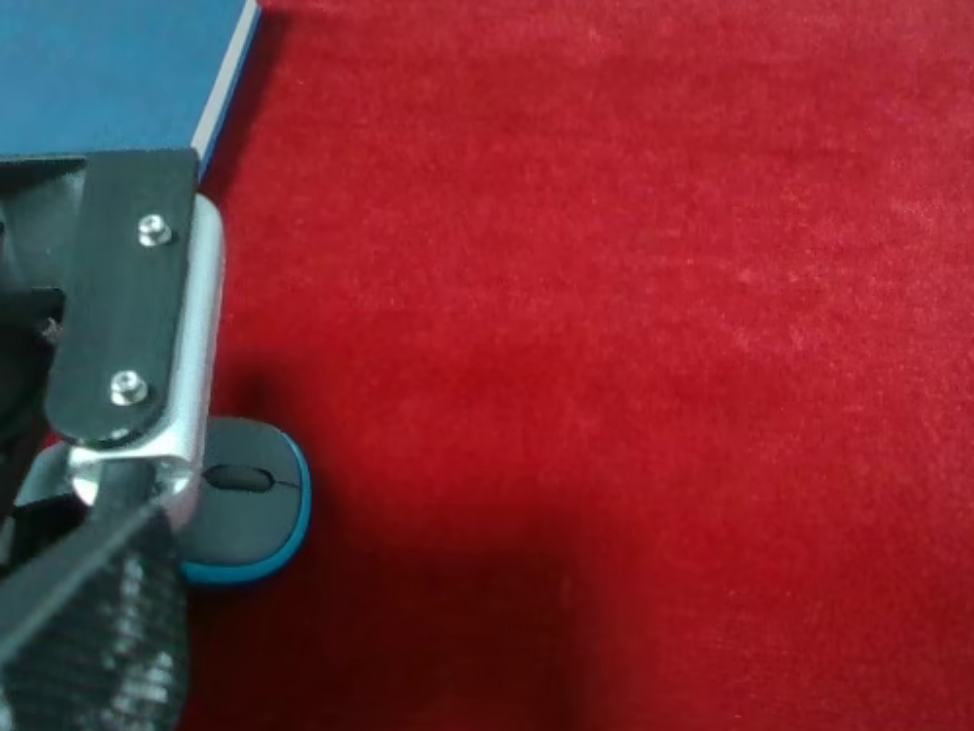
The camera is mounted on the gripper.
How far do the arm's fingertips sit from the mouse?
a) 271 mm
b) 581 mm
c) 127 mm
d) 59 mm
a
